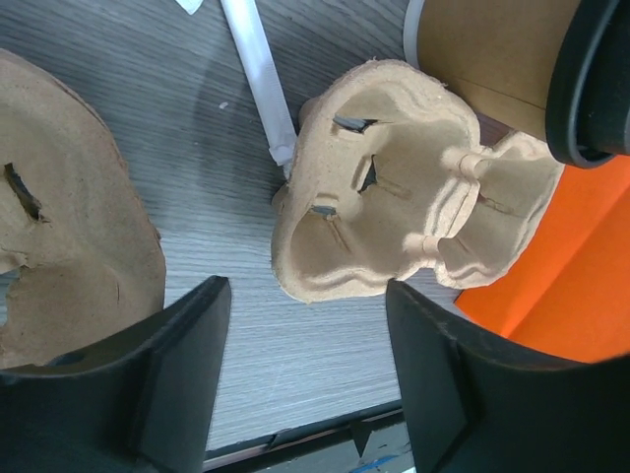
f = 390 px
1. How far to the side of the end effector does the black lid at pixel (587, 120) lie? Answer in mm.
right 93 mm
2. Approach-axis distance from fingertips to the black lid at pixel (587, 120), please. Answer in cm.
2.9 cm
